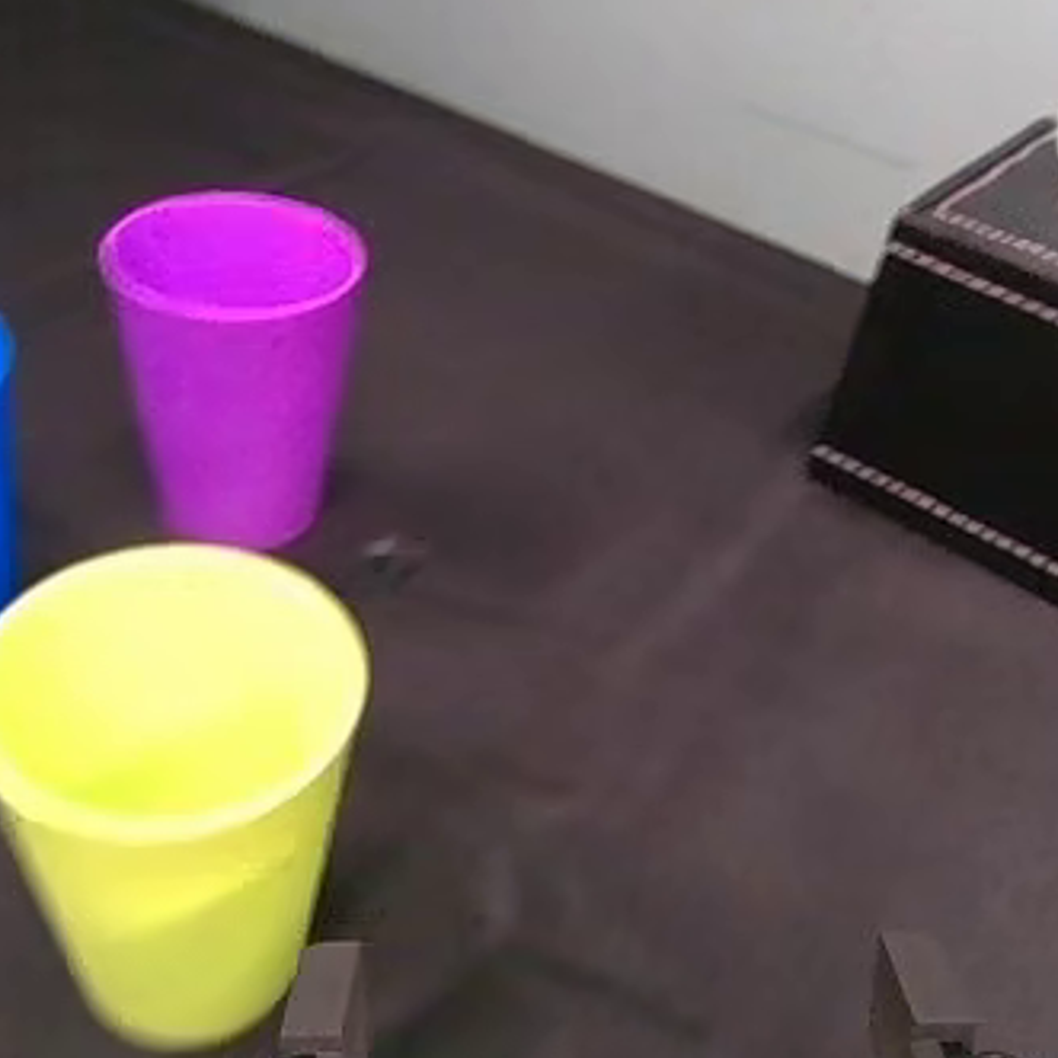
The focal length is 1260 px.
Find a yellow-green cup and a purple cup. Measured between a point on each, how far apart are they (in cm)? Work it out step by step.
Yellow-green cup: pixel (155, 711), depth ≈ 24.1 cm
Purple cup: pixel (231, 286), depth ≈ 35.1 cm
Gap across the image ≈ 10.8 cm
Depth gap = 35.1 - 24.1 = 11.0 cm
Distance = sqrt(gap across the image^2 + depth gap^2) = sqrt(10.8^2 + 11.0^2) = 15.4 cm
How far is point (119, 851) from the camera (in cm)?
18.5
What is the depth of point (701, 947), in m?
0.277
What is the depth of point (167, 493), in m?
0.345
